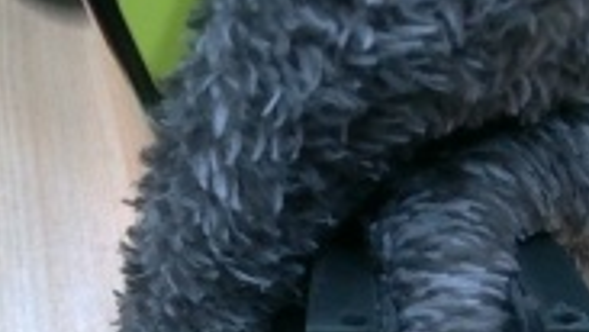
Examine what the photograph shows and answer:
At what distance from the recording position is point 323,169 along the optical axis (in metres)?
0.082

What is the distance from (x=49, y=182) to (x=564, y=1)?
17.3 cm

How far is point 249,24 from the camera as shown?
7.7cm

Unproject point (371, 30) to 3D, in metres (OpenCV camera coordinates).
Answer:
(0.008, -0.014, 0.073)

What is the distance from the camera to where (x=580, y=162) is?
85 mm

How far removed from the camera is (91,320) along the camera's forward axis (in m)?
0.181

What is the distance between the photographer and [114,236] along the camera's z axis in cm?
19.8

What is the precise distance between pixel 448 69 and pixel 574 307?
1.14 inches

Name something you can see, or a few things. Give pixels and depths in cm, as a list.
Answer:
- grey fuzzy cloth (461, 107): 7.9 cm

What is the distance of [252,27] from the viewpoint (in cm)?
7.7

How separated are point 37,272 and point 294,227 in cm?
12.9

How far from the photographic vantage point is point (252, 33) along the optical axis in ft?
0.251

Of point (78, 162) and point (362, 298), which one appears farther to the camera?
point (78, 162)

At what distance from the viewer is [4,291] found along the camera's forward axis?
189 mm

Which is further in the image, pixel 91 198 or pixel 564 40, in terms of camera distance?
pixel 91 198

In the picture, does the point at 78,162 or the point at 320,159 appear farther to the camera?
the point at 78,162

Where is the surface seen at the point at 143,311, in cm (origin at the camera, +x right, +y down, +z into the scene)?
(-1.9, 1.8, 8.9)
